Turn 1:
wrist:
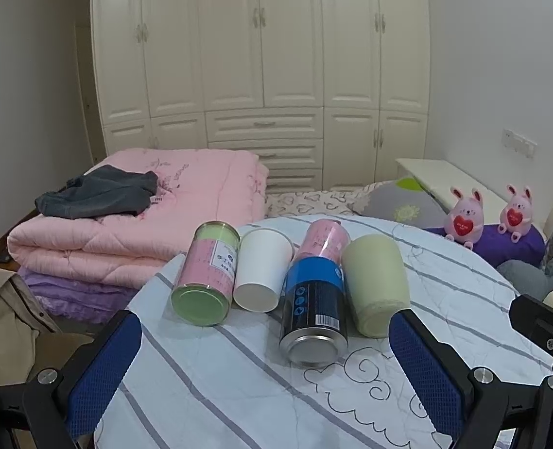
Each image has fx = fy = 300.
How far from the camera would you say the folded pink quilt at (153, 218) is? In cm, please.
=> ~90.6 cm
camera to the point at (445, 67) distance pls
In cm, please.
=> ~155.3 cm
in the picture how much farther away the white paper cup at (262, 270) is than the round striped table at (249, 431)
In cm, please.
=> ~12.4 cm
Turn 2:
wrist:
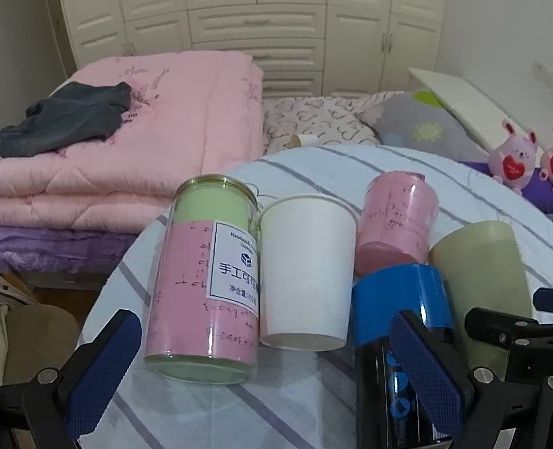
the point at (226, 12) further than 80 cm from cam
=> yes
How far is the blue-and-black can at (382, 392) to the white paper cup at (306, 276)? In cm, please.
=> ~7.8 cm
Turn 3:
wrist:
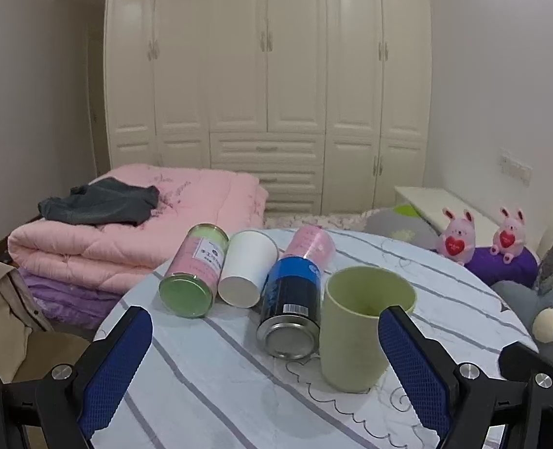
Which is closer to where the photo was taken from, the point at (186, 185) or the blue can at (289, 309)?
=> the blue can at (289, 309)
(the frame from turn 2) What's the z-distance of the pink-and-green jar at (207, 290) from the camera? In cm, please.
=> ~15.3 cm
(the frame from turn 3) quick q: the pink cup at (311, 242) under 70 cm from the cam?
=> yes
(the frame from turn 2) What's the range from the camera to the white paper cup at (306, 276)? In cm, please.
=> ~16.9 cm
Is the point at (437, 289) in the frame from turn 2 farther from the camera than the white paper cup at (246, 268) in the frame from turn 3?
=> no
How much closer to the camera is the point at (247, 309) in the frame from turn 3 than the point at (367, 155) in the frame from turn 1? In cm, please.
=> 169.5 cm
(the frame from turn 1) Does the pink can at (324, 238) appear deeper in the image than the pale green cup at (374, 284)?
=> yes
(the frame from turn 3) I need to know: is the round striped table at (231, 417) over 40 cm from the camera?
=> no
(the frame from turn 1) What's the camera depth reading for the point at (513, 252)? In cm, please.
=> ~67.8 cm
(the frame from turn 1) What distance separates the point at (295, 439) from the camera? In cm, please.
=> ~20.5 cm
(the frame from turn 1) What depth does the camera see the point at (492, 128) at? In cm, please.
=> ~124.4 cm
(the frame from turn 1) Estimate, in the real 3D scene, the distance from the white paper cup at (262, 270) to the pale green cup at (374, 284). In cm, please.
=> ~12.5 cm
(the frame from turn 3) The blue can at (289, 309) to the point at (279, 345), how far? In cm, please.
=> ~4.0 cm
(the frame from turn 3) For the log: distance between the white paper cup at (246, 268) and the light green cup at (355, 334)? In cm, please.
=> ~17.4 cm
